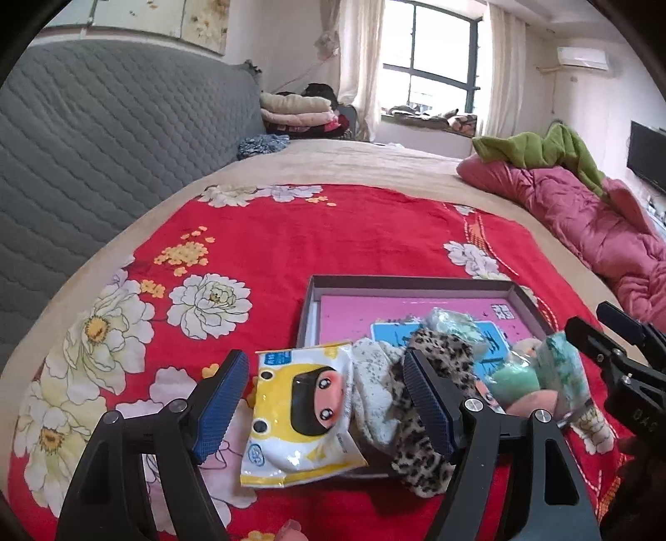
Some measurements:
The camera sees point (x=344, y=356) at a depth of 18.2 cm.
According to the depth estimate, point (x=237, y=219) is 44.9 cm from the camera.
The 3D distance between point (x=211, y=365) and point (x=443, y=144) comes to 301.7 cm.
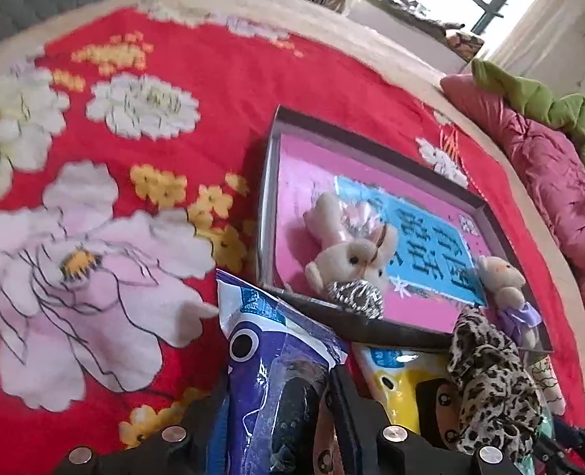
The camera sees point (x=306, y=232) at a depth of 22.9 cm.
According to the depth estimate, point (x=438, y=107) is 77.2 cm from the camera.
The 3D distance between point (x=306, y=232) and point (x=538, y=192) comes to 86.9 cm.
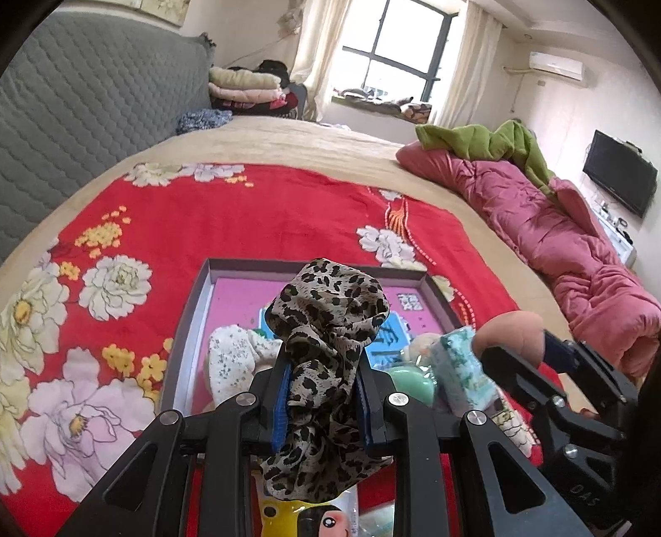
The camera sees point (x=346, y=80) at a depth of 266.6 cm.
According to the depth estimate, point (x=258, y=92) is 136.0 cm from the camera.
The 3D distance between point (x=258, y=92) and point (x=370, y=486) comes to 186.8 cm.
